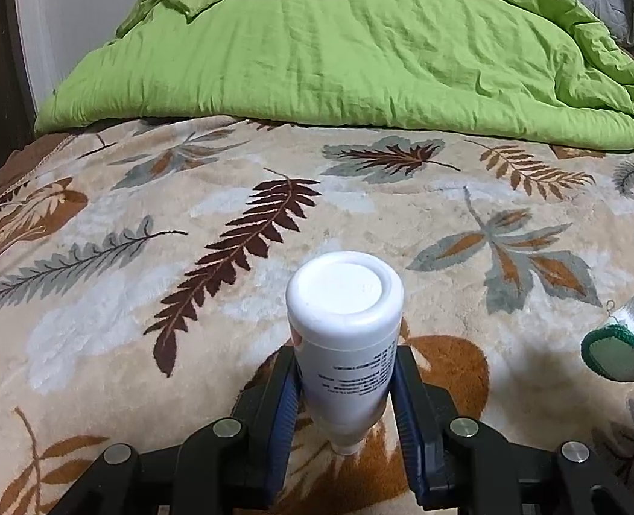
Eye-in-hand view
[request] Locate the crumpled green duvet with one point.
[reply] (379, 40)
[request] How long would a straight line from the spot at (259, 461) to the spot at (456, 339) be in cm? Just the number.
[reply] 15.8
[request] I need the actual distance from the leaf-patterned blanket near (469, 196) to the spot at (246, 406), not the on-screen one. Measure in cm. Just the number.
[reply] 29.8
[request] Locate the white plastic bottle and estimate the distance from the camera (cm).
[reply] (345, 324), 8.2cm
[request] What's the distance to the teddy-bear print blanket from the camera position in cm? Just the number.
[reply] Not in view.
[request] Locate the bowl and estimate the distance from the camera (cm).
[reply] Not in view.
